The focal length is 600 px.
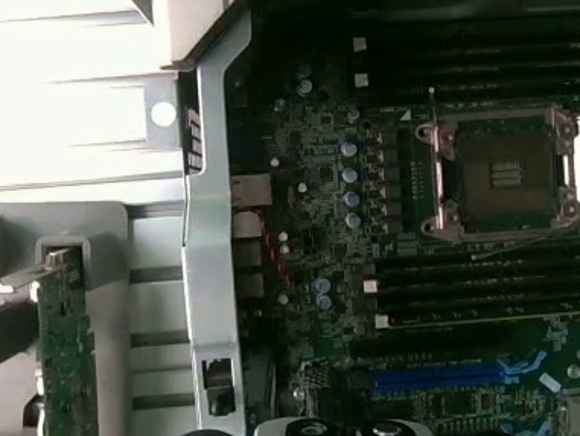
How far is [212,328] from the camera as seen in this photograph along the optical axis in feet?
0.668

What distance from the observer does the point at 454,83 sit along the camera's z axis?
1.132ft

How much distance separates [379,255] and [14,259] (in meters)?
0.222

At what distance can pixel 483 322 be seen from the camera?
34.9 centimetres

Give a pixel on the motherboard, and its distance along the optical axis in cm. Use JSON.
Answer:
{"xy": [326, 220], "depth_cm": 35.1}

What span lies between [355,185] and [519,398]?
16.1cm

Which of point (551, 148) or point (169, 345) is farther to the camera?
point (169, 345)

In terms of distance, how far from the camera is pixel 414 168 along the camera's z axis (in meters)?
0.348

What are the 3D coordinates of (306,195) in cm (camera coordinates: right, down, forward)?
(1.0, -1.3, 35.0)

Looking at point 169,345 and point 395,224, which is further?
point 169,345

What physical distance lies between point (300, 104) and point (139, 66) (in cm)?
10.4

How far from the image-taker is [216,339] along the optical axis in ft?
0.669

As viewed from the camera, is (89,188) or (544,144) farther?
(89,188)

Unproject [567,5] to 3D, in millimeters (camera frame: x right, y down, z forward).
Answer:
(157, -120, 332)

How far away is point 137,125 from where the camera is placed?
369 millimetres

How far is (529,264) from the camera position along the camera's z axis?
13.75 inches

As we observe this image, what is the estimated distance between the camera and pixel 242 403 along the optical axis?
207 millimetres

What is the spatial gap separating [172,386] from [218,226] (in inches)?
8.00
